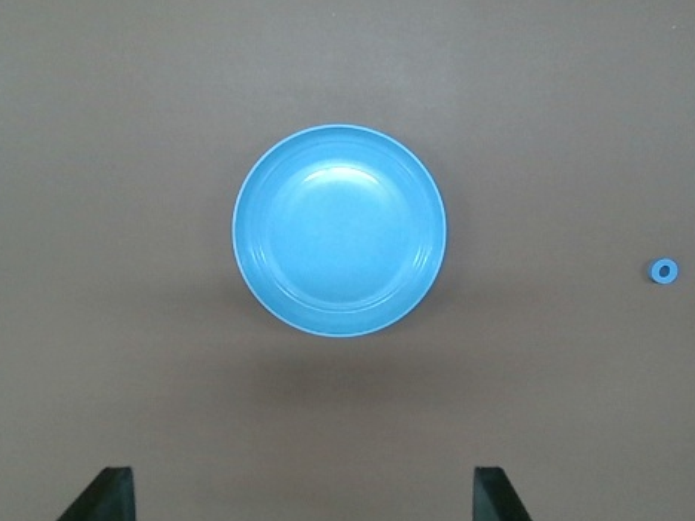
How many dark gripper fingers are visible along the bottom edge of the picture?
There are two dark gripper fingers visible.

What's the distance to the blue plate at 339,232 from the camera position, in centimeters?
approx. 54.9 centimetres

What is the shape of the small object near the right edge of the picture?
A ring with a central hole

Where along the depth axis is the surface at 201,518, counting from the camera, in centimeters?
approx. 60.6 centimetres

Let me check the distance from the surface at 679,254 to the blue plate at 339,232. Use centimeters.
approx. 33.0 centimetres

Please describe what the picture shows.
The picture shows a blue plate and a small blue ring-shaped object on a plain greyish-brown surface, with two dark gripper fingers visible at the bottom edge.

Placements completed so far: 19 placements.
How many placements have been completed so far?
19 placements

